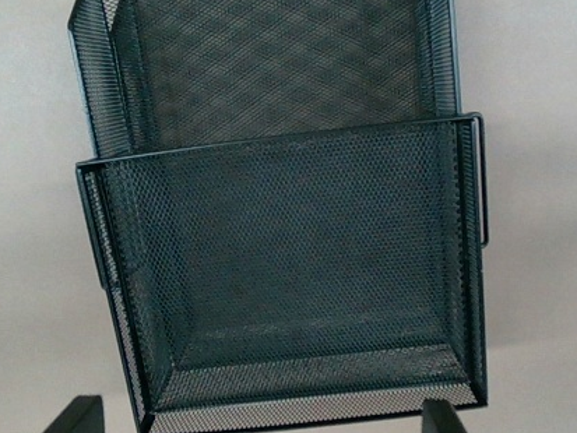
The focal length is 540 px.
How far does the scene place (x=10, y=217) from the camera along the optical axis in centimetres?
50.8

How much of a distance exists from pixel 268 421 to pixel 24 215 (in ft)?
0.981

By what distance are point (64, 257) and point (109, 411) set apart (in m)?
0.166

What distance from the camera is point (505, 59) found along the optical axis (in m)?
0.456

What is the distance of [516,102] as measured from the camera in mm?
464

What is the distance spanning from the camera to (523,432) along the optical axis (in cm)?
53.6

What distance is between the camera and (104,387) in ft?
1.789

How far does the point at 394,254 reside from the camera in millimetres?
494

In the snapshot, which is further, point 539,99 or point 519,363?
point 519,363

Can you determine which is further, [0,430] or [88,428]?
[0,430]

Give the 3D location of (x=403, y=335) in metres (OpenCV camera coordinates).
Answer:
(0.104, 0.109, 0.489)

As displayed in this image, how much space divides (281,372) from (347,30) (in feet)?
0.960

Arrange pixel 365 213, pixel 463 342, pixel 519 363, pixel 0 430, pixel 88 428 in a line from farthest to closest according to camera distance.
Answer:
pixel 0 430, pixel 519 363, pixel 365 213, pixel 463 342, pixel 88 428

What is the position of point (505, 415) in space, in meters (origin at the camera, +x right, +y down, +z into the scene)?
(0.217, 0.200, 0.533)

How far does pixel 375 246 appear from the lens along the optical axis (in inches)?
19.42

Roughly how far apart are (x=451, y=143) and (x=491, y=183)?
148 mm

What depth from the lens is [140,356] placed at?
0.392 metres
